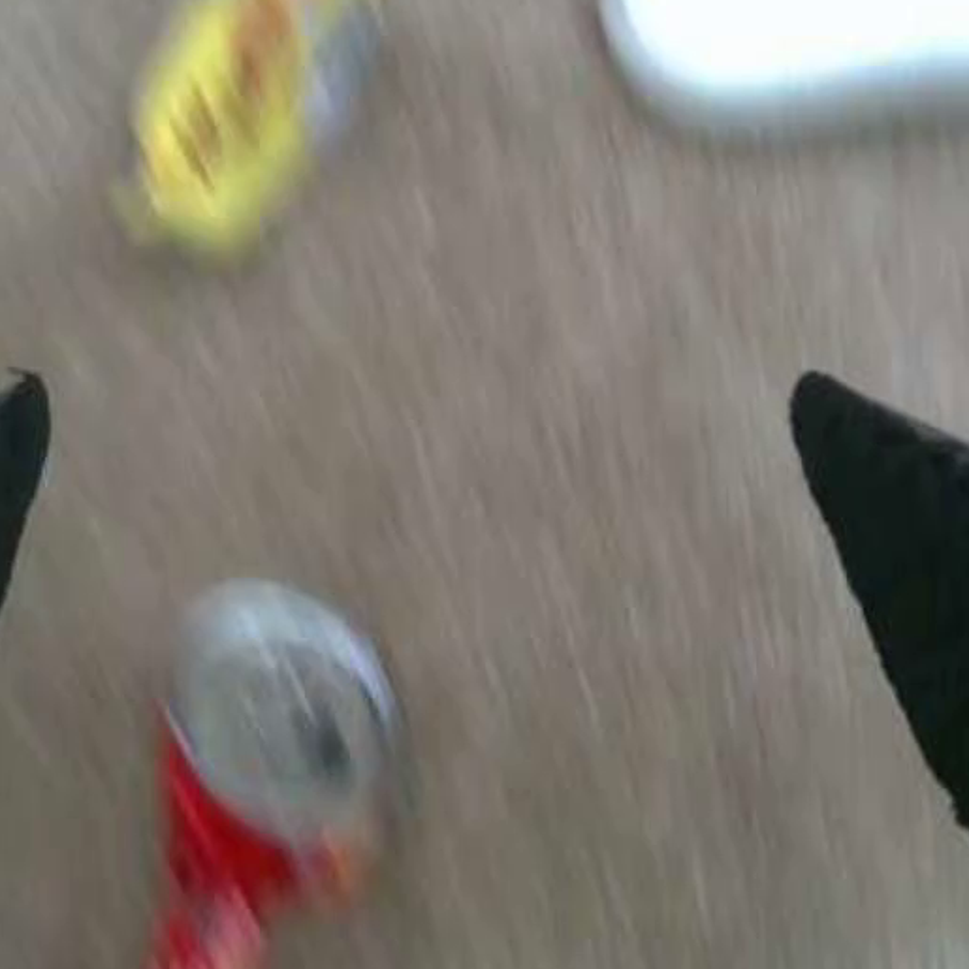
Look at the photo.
How wide is the crushed red can at pixel (277, 719), for grasping purposes?
Answer: Around 6.3 centimetres.
From this vantage point, how far off is the crushed red can at pixel (277, 719)?
Answer: Around 26.4 centimetres.
